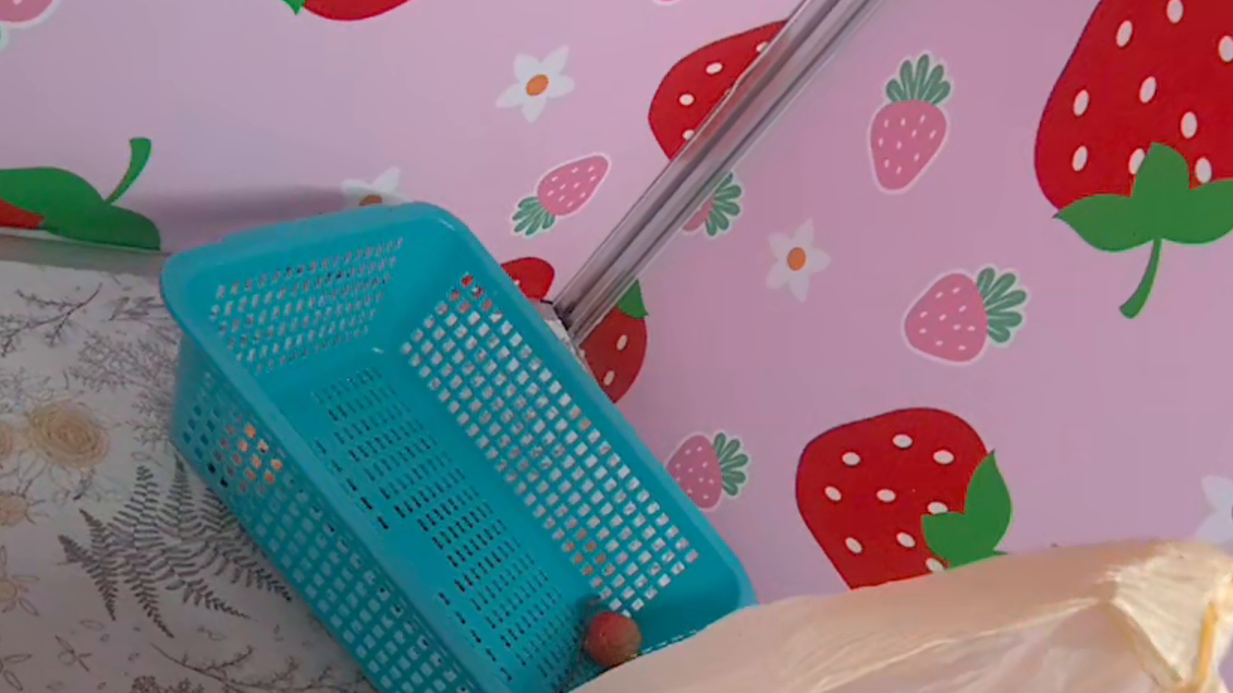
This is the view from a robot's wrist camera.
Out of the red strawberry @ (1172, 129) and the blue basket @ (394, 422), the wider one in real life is the blue basket.
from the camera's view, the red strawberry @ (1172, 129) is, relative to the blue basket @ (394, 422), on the right.
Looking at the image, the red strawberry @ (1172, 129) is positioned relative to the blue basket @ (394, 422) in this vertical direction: up.
